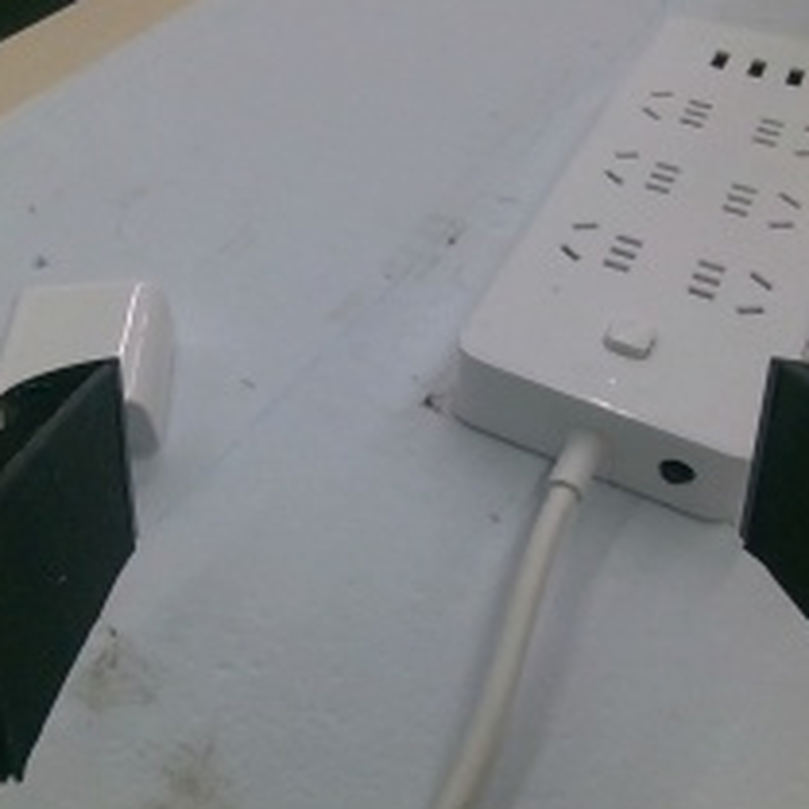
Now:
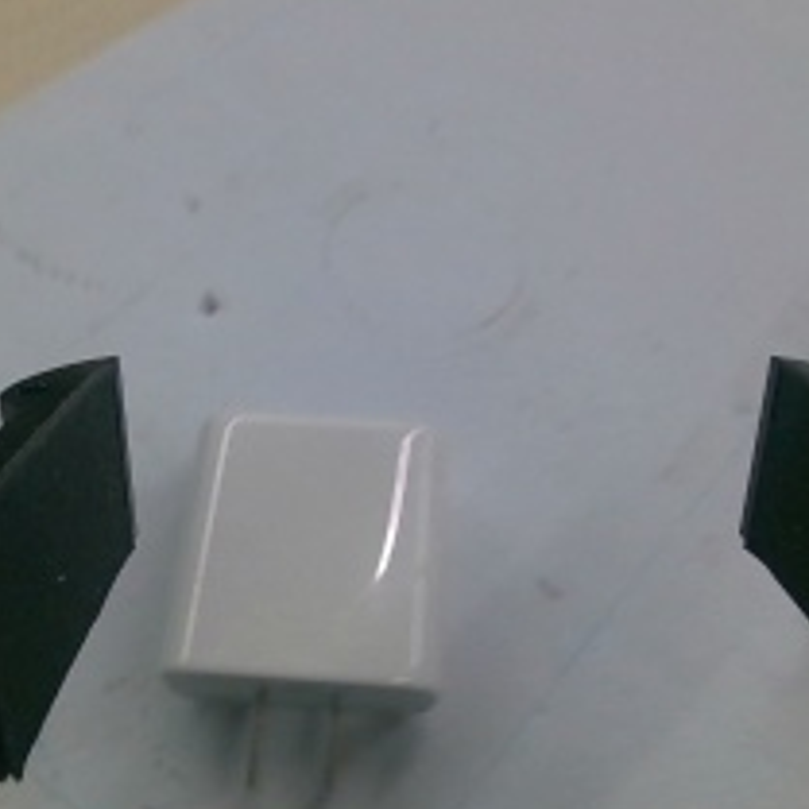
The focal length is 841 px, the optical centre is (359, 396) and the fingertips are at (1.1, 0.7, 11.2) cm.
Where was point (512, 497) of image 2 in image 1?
[229, 339]
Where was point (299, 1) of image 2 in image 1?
[113, 89]
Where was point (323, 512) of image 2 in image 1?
[88, 337]
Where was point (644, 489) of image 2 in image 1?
[317, 325]
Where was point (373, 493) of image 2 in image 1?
[121, 326]
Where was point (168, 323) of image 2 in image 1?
[12, 276]
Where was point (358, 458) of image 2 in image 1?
[107, 301]
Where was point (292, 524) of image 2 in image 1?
[67, 344]
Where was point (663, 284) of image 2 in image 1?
[343, 216]
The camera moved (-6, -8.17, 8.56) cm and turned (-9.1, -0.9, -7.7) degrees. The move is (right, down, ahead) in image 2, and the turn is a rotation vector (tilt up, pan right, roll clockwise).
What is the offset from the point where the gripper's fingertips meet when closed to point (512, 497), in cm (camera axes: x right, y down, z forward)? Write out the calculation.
Match in image 1: (229, 339)
Lens distortion: small
With the camera's turn undone = (229, 339) rotated by (9.1, 0.9, 7.7) degrees = (257, 186)
Disparity in y = 186 - 497 = -311 px
Pixels from centre = 186 - 396 = -210 px
Depth = (focal length * move down - pixels from centre * move ahead) / disparity = (841 * (-8.17) - (-210) * 8.56) / (-311) = (-6870.97 - (-1797.6)) / (-311) = -5073.37 / (-311) = 16.3 cm
Right of the camera = (x - centre x) * depth / focal length = (512 - 359) * 16.3 / 841 = 3.0 cm
Down from the camera = (y - centre y) * depth / focal length = (497 - 396) * 16.3 / 841 = 2.0 cm
Offset = (right, down, depth) - fingertips = (3.0, 2.0, 16.3) - (1.1, 0.7, 11.2) = (1.9, 1.3, 5.1) cm
Would the fingertips close on that exact spot? no
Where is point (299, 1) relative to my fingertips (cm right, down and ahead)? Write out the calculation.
Match in image 1: (113, 89)
Lens distortion: small
With the camera's turn undone = (113, 89) rotated by (9.1, 0.9, 7.7) degrees = (164, -104)
Disparity in x = 164 - 299 = -135 px
Pixels from centre = 164 - 359 = -195 px
Depth = (focal length * move right - pixels from centre * move ahead) / disparity = (841 * (-6) - (-195) * 8.56) / (-135) = (-5046 - (-1669.2)) / (-135) = -3376.8 / (-135) = 25.0 cm
Right of the camera = (x - centre x) * depth / focal length = (299 - 359) * 25.0 / 841 = -1.8 cm
Down from the camera = (y - centre y) * depth / focal length = (1 - 396) * 25.0 / 841 = -11.7 cm
Offset = (right, down, depth) - fingertips = (-1.8, -11.7, 25.0) - (1.1, 0.7, 11.2) = (-2.9, -12.4, 13.8) cm
Would the fingertips close on that exact spot? no
